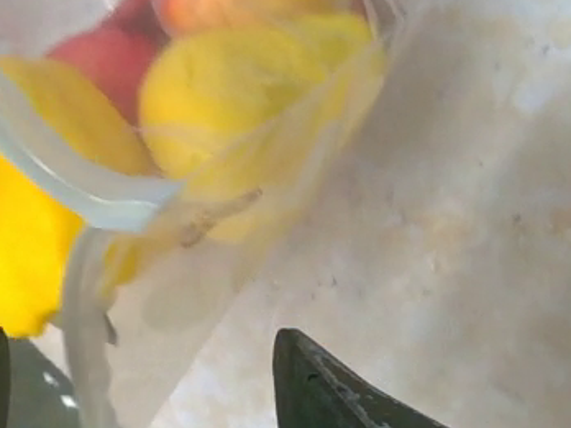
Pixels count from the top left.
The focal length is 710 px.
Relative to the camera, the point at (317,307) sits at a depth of 34.4 centimeters.
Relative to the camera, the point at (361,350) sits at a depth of 33.8 centimeters.
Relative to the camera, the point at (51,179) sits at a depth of 12.2 centimeters.
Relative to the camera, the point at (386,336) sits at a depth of 33.5 centimeters.
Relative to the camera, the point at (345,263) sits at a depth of 34.3 centimeters.
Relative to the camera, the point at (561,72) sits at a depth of 32.7 centimeters.
